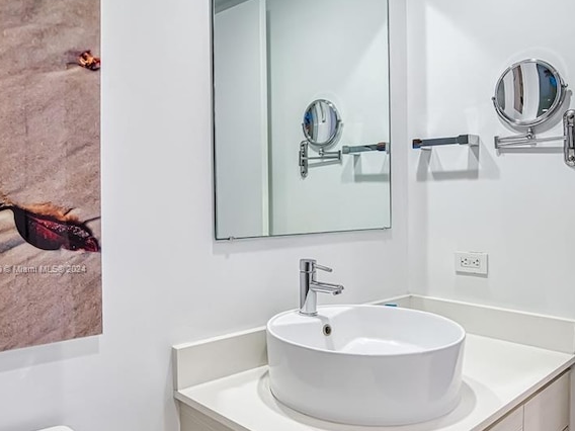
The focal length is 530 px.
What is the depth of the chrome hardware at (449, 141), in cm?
179.1
